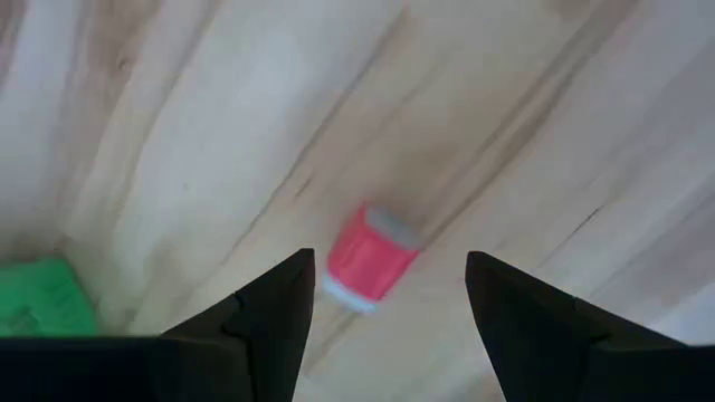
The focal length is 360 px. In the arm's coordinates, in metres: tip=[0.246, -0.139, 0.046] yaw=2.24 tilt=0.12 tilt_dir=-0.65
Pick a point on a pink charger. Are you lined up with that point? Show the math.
Pink charger: at (375, 249)
Spot straight below the gripper: (395, 194)
Offset right in the picture ≈ -0.006 m
Offset up in the picture ≈ -0.011 m
Picture right, in the arm's axes = (cos(yaw), sin(yaw)) = (cos(2.24), sin(2.24)) = (-0.620, 0.784)
Picture up, in the arm's axes = (-sin(yaw), cos(yaw)) = (-0.784, -0.620)
Move = offset right × picture right + offset up × picture up = -0.006 × (-0.620, 0.784) + (-0.011) × (-0.784, -0.620) = (0.012, 0.002) m
Goal = tip + move = (0.246, -0.139) + (0.012, 0.002) = (0.258, -0.137) m
Distance to move = √(0.012² + 0.002²) = 0.012 m
Lined up (within 0.02 m)? 0.012 < 0.02, so yes
